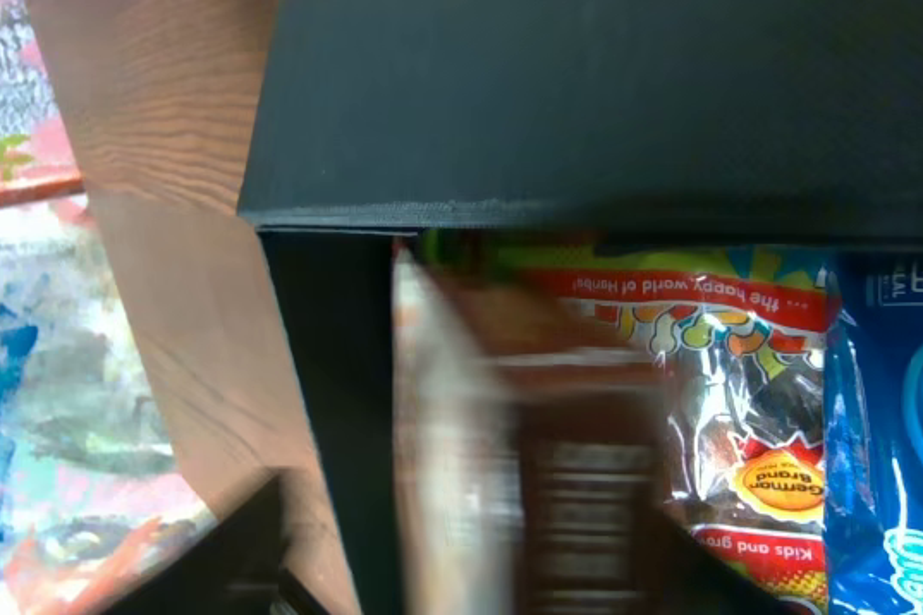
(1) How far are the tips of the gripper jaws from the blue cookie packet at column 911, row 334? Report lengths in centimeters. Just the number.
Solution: 8.5
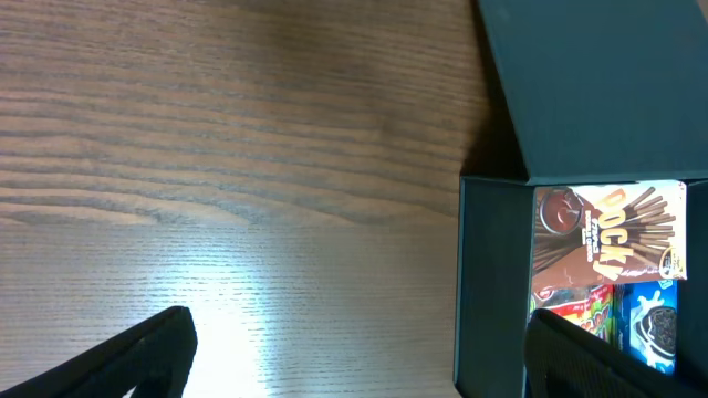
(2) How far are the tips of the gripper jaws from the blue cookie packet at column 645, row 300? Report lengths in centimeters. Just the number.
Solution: 30.3
